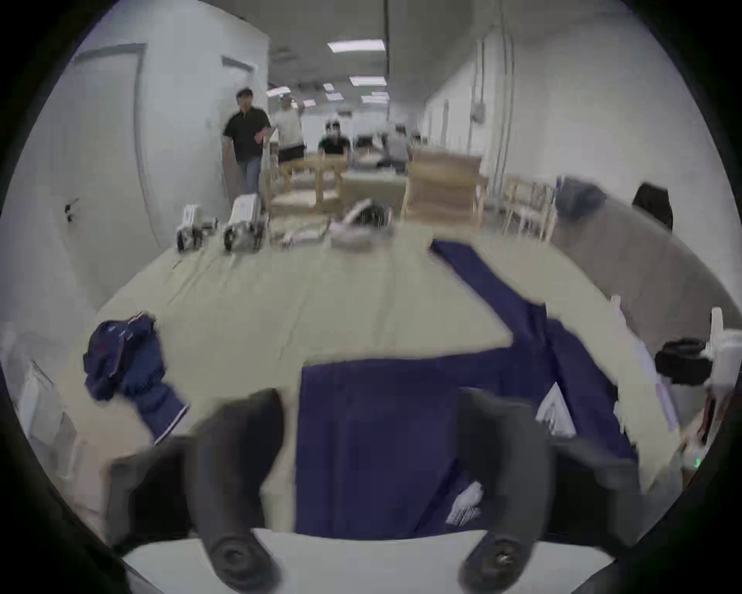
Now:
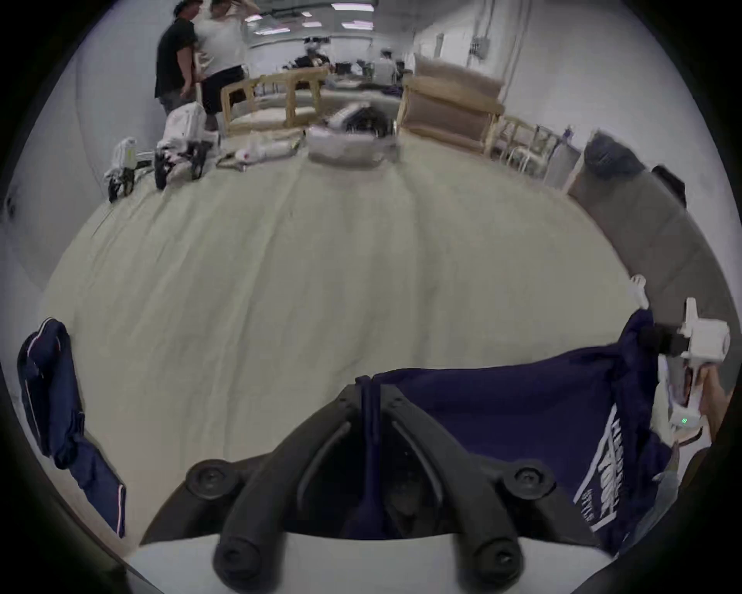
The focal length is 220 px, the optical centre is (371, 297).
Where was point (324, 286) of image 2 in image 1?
[335, 314]
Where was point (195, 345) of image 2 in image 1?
[267, 336]
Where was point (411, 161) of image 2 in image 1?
[403, 243]
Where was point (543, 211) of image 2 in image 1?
[505, 264]
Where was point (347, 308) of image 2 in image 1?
[345, 323]
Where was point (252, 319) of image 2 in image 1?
[299, 326]
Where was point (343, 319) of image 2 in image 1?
[343, 328]
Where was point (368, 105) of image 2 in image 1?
[370, 204]
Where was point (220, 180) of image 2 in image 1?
[273, 254]
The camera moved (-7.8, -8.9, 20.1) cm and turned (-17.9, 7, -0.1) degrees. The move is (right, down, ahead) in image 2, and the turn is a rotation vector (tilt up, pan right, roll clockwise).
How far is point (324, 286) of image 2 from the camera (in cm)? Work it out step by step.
Match in image 1: (335, 314)
Lens distortion: small
With the camera's turn undone = (335, 314) rotated by (17.9, -7, 0.1) degrees = (305, 244)
Disparity in y = 244 - 286 = -42 px
Pixels from centre = 244 - 297 = -53 px
Depth = (focal length * move down - pixels from centre * move ahead) / disparity = (220 * (-8.9) - (-53) * 20.1) / (-42) = (-1958 - (-1065.3)) / (-42) = -892.7 / (-42) = 21.3 cm
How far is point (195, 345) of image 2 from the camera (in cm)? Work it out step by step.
Match in image 1: (267, 336)
Lens distortion: too large to triangulate
Depth by eye: about 16.0 cm
